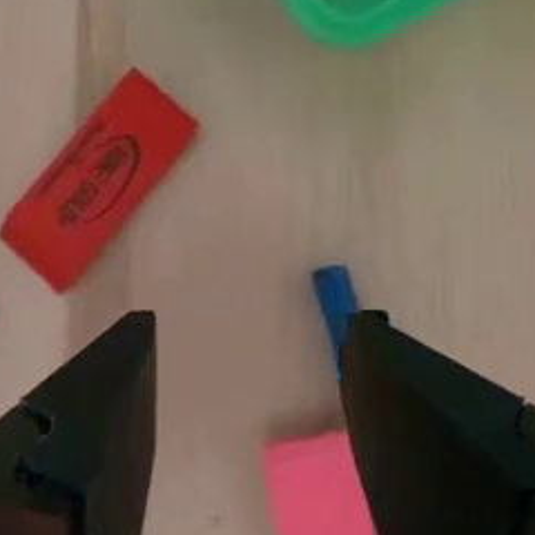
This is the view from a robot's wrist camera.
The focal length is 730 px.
Query: Imagine someone sliding the pink eraser near x=328, y=529 over to the red eraser near x=99, y=177. Right or left, in the image?
Result: Left.
Query: Quick one: the red eraser near x=99, y=177 narrower than 1 cm?
Result: No.
Query: In the photo, compared with the pink eraser near x=328, y=529, is the red eraser near x=99, y=177 down or up?
Result: Up.
